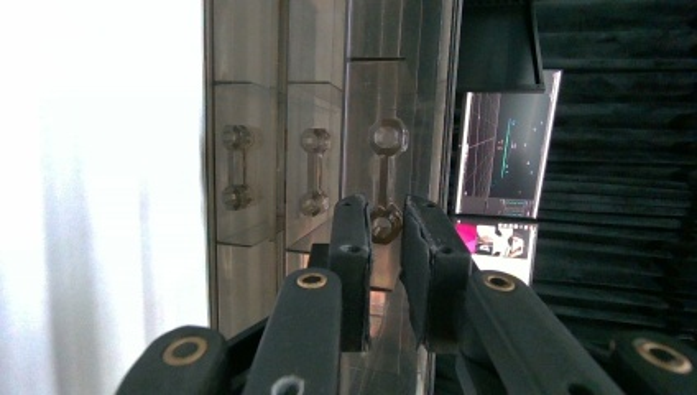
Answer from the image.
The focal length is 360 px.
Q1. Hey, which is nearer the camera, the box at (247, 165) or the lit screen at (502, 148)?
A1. The box.

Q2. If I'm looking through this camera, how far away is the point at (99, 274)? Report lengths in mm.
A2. 112 millimetres.

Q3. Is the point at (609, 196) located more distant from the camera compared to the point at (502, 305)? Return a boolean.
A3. True

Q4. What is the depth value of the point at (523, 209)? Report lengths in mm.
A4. 1471 millimetres.

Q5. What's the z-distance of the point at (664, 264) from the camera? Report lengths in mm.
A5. 1675 millimetres.

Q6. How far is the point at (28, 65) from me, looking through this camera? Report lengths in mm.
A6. 89 millimetres.

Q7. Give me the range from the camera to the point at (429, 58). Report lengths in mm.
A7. 113 millimetres.

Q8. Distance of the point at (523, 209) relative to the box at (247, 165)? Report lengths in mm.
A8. 1526 millimetres.

